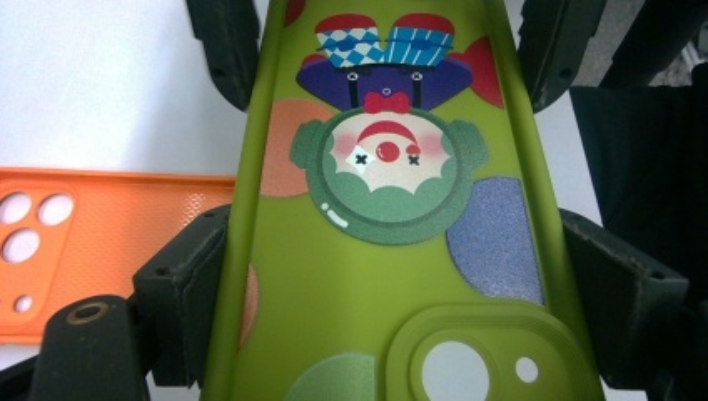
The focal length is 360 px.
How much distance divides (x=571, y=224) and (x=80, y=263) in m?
0.194

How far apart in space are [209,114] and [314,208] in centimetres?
14.7

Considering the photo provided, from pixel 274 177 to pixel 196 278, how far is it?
0.093 feet

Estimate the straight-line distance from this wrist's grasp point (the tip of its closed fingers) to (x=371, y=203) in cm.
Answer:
3.6

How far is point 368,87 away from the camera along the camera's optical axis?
0.091 m

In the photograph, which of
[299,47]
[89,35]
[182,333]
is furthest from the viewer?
[89,35]

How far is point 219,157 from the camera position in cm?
18.8

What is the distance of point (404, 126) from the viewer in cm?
8.6

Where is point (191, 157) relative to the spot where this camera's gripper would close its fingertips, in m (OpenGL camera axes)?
(-0.094, 0.030, -0.075)

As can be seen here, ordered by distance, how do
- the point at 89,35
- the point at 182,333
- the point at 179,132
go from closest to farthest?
the point at 182,333
the point at 179,132
the point at 89,35

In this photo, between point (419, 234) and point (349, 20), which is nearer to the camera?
point (419, 234)

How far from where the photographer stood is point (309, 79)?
0.307ft

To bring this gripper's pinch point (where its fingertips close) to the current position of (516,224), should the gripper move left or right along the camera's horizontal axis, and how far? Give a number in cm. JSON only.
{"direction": "right", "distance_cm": 2.5}

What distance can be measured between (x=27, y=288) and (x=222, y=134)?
11.1cm

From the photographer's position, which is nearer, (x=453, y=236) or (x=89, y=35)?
(x=453, y=236)

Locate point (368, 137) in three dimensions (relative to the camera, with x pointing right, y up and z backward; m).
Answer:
(0.003, 0.015, -0.085)

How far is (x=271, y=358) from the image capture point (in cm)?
6.8

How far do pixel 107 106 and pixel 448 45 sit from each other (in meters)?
0.192

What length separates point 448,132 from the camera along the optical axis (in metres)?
0.085

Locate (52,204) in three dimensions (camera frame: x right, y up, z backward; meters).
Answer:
(-0.147, -0.002, -0.175)

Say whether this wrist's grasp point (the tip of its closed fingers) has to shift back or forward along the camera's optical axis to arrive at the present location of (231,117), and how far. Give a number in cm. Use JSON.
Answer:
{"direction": "forward", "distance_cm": 8.4}

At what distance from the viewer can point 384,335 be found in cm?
6.8

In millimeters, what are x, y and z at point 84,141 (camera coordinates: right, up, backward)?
(-143, 32, -191)

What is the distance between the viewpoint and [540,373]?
64mm

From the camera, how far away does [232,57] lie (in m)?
0.096

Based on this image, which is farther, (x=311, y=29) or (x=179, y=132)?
(x=179, y=132)
